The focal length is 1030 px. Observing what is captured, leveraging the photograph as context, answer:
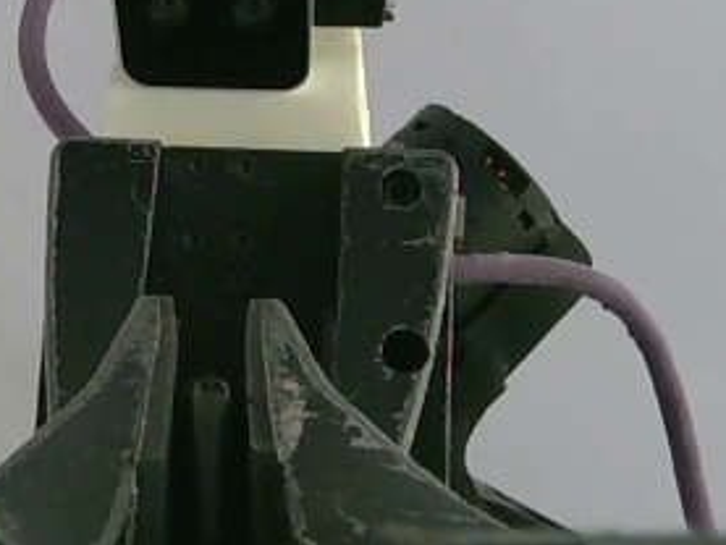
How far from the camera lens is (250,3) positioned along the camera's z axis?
0.20 m

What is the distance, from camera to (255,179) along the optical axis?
0.19 m

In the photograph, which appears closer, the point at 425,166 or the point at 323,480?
the point at 323,480

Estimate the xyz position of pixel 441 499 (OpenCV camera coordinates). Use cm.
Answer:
(0.6, 1.8, 8.4)

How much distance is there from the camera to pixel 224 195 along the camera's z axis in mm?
185

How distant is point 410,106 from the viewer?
671 millimetres

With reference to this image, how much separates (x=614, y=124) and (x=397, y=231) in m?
0.52

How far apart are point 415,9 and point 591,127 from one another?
5.44 inches

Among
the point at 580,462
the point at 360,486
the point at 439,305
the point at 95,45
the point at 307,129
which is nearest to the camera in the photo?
the point at 360,486

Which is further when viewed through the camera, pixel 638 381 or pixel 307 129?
pixel 638 381

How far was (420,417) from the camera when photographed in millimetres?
175

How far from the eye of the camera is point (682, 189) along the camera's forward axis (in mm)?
662

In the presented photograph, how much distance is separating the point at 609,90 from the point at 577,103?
22 millimetres

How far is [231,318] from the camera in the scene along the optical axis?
175mm

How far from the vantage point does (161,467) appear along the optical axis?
9.0 centimetres

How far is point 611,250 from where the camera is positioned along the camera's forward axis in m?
0.66

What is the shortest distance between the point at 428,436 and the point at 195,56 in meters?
0.09

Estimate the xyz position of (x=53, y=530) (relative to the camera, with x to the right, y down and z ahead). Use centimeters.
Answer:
(-2.2, 1.8, 7.2)

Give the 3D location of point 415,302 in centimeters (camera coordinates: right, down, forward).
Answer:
(0.8, 0.5, 17.7)

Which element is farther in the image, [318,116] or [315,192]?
[318,116]

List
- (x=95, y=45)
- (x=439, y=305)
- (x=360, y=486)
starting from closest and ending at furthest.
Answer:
1. (x=360, y=486)
2. (x=439, y=305)
3. (x=95, y=45)

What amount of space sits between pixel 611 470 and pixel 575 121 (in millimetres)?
216

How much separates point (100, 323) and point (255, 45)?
73 mm
